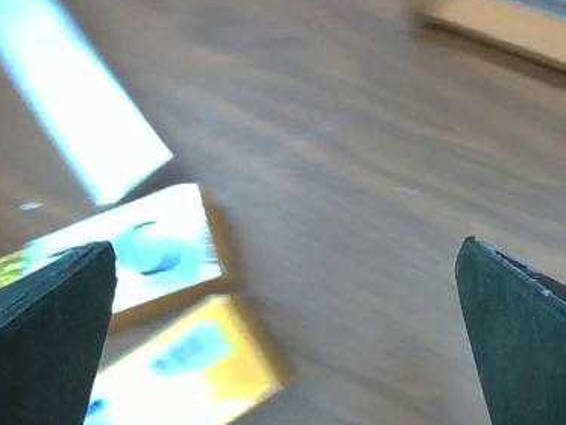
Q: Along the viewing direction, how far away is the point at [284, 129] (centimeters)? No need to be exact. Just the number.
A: 32
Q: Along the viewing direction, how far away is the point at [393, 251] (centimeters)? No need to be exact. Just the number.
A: 29
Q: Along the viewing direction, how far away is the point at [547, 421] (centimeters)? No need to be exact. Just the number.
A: 10
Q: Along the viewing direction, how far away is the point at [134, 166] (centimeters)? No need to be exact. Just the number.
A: 28
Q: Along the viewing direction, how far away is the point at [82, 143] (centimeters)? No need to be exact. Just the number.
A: 29
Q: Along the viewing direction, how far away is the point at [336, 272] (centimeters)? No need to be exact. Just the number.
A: 30
